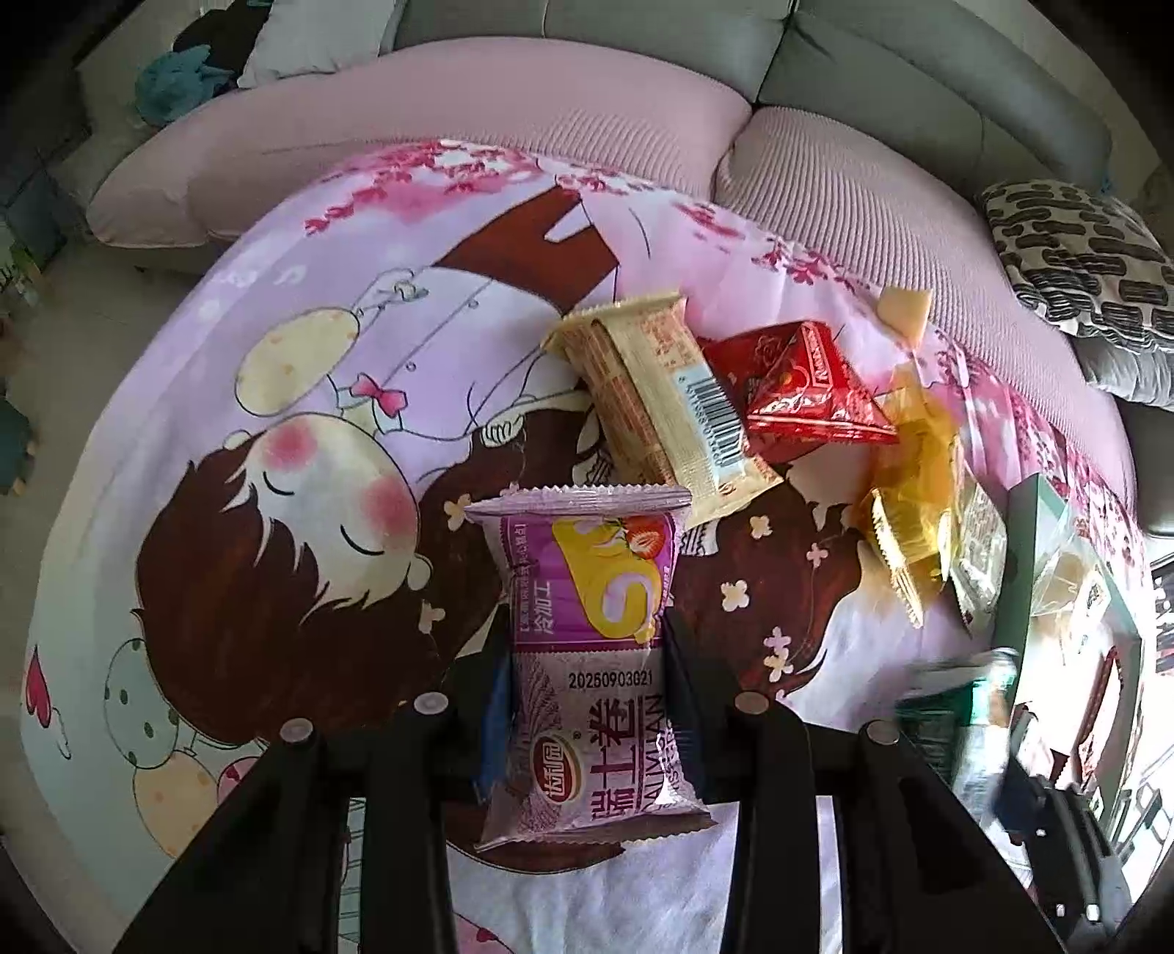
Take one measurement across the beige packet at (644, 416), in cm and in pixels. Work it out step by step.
Real span ≈ 4.5 cm
Edges: (606, 438), (715, 378)
Apparent span = √((715 − 606)² + (438 − 378)²) = 124 px
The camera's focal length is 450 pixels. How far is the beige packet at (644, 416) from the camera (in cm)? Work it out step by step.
Distance = focal length × real span / apparent span = 450 × 4.5 / 124 = 16.3 cm
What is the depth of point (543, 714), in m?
0.094
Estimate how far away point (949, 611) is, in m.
0.167
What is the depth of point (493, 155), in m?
0.255
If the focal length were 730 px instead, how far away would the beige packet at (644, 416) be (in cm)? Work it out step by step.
Distance = focal length × real span / apparent span = 730 × 4.5 / 124 = 26.5 cm
